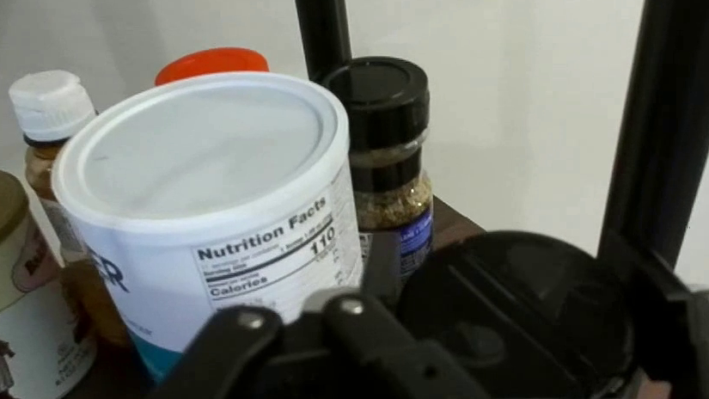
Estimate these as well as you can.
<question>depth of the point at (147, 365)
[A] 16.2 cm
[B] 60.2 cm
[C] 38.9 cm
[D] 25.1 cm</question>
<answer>D</answer>
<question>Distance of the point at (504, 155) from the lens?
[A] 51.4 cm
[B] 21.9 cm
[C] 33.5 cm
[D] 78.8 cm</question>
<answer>D</answer>
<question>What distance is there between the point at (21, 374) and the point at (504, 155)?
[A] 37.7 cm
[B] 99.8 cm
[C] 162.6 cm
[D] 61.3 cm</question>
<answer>D</answer>
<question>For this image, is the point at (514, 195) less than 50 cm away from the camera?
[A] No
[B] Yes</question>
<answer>A</answer>
